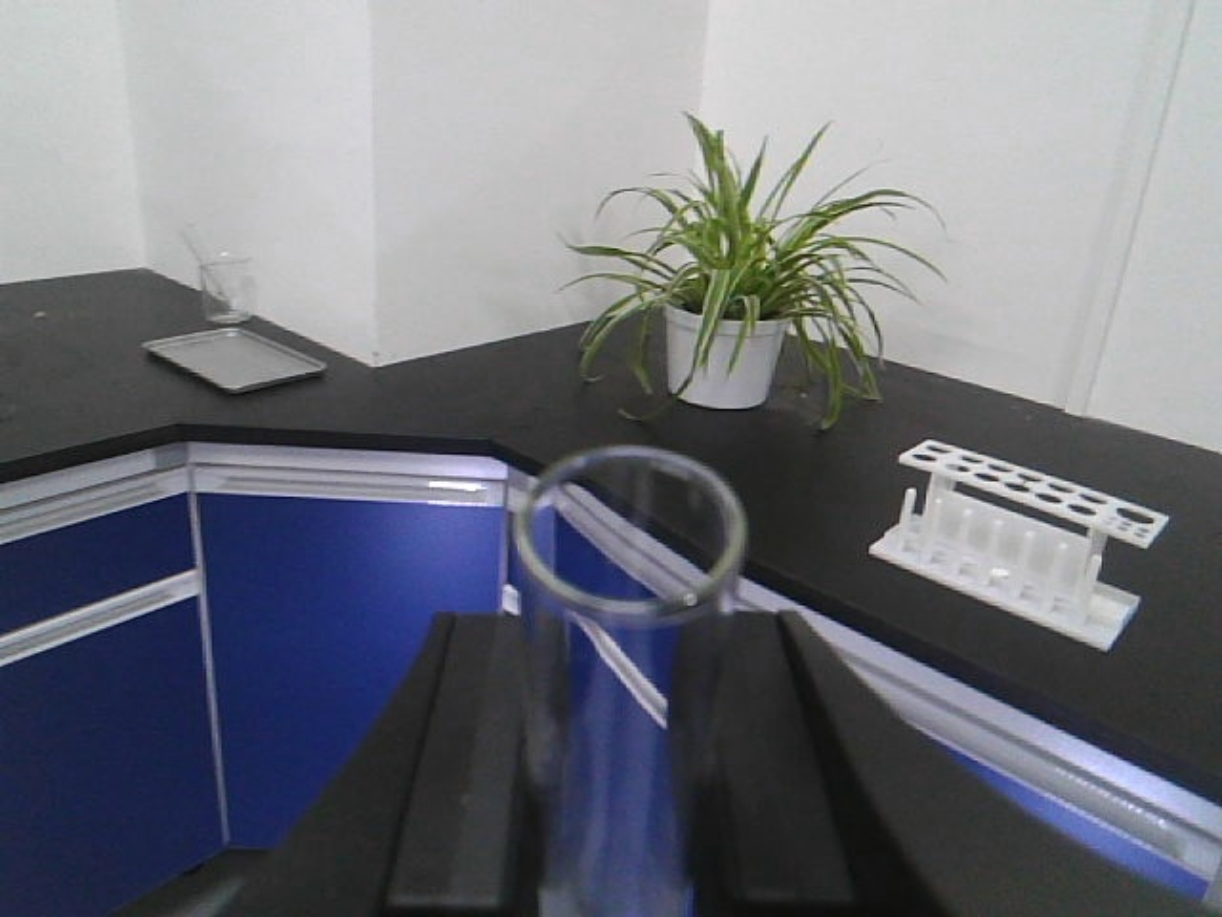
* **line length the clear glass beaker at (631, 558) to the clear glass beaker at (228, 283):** 58.4 inches
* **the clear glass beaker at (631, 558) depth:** 3.9 inches
